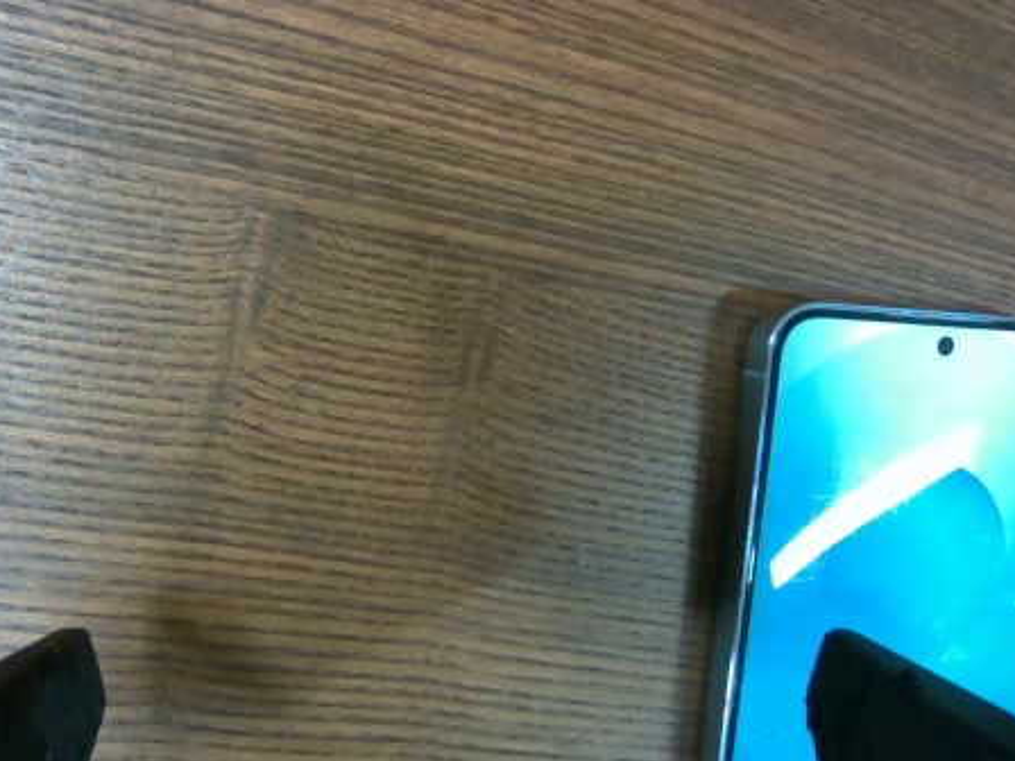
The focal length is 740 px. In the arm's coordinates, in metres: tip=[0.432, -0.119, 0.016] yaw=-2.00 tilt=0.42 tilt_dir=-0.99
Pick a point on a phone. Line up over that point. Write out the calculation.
Phone: at (918, 408)
Spot straight below the gripper: (419, 597)
Offset right in the picture ≈ 0.089 m
Offset up in the picture ≈ 0.031 m
Picture right, in the arm's axes = (cos(yaw), sin(yaw)) = (cos(-2.00), sin(-2.00)) = (-0.416, -0.909)
Picture up, in the arm's axes = (-sin(yaw), cos(yaw)) = (0.909, -0.416)
Move = offset right * picture right + offset up * picture up = 0.089 * (-0.416, -0.909) + 0.031 * (0.909, -0.416) = (-0.009, -0.094) m
Goal = tip + move = (0.432, -0.119) + (-0.009, -0.094) = (0.423, -0.213) m
Distance to move = sqrt((-0.009)^2 + (-0.094)^2) = 0.094 m
Lined up before moving (within 0.02 m)? 0.094 >= 0.02, so no
